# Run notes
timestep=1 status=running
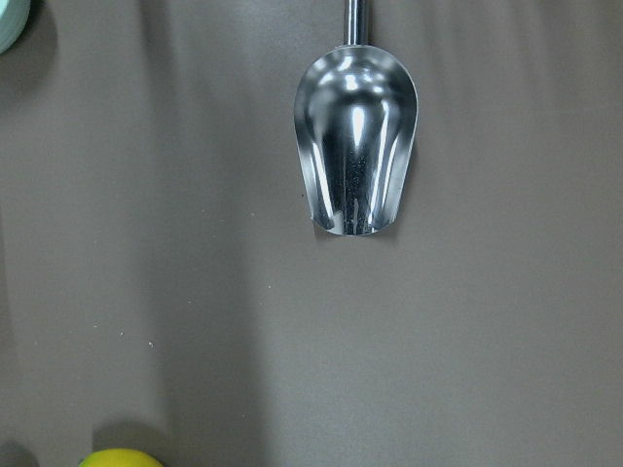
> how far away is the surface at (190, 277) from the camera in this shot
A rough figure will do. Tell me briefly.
That's 389 mm.
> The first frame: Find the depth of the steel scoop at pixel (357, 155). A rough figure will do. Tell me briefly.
Close to 357 mm.
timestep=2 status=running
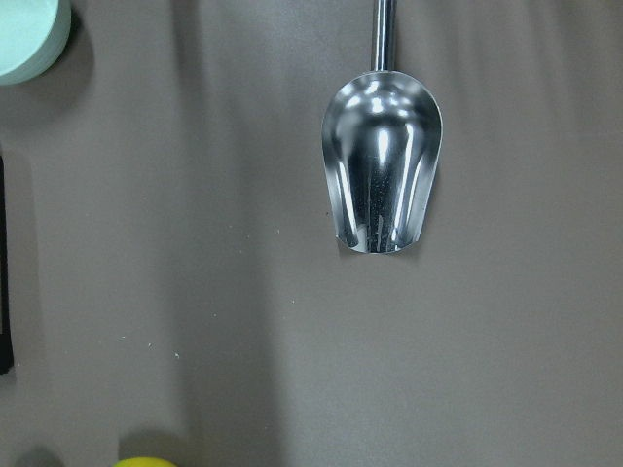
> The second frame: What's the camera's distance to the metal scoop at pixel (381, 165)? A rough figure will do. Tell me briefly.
I'd estimate 367 mm.
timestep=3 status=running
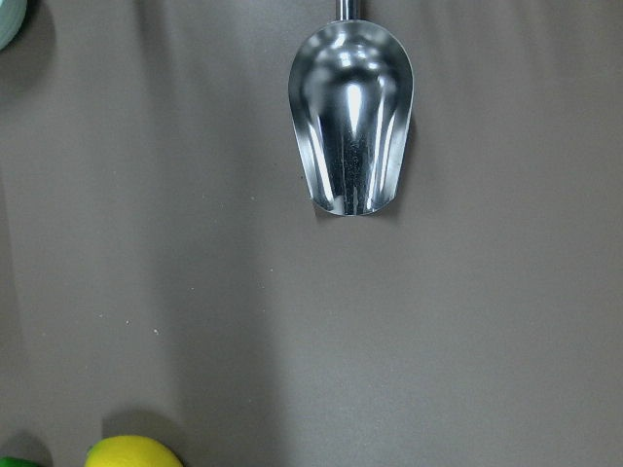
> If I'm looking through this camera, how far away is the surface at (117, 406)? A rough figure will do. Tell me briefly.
Around 391 mm.
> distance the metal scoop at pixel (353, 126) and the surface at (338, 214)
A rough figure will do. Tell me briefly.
About 75 mm.
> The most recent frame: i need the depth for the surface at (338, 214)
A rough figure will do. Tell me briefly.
It's roughly 382 mm from the lens.
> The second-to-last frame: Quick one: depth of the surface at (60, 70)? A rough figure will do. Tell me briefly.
Estimated at 419 mm.
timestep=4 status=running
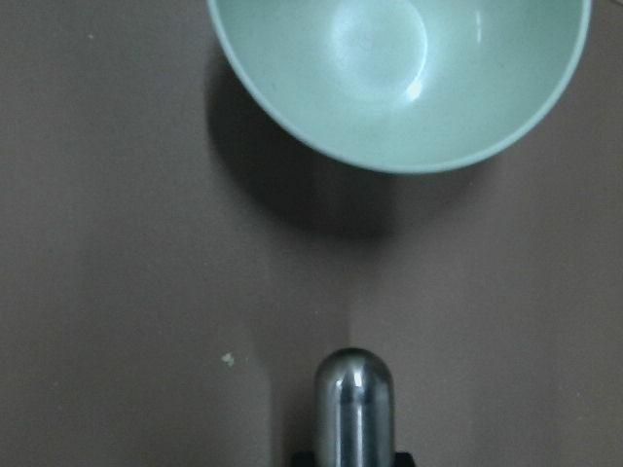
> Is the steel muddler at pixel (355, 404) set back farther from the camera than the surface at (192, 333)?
No.
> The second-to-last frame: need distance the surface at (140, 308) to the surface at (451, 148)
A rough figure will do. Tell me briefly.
roughly 299 mm
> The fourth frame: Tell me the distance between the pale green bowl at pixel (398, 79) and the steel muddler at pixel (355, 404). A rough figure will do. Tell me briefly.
My estimate is 139 mm.
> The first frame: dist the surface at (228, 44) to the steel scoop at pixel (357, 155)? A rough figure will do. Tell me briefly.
Around 154 mm, point to point.
